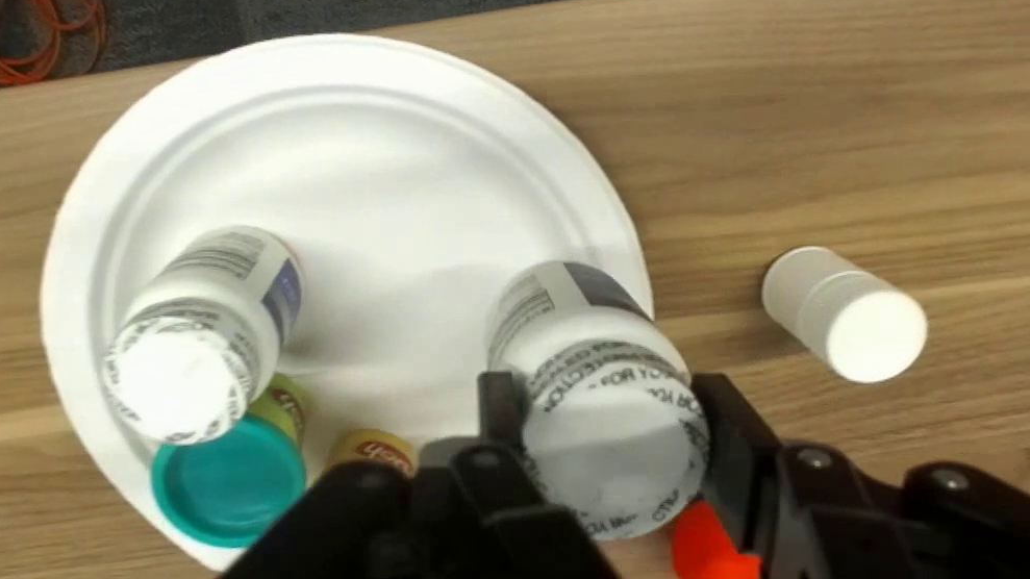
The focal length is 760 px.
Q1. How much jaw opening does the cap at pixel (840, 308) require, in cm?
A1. 3.2 cm

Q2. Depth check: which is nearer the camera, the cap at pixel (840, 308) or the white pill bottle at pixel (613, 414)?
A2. the white pill bottle

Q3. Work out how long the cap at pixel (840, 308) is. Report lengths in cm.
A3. 6.0 cm

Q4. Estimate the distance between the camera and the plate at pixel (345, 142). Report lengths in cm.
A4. 26.5 cm

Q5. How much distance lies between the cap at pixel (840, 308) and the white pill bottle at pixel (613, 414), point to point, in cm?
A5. 13.0 cm

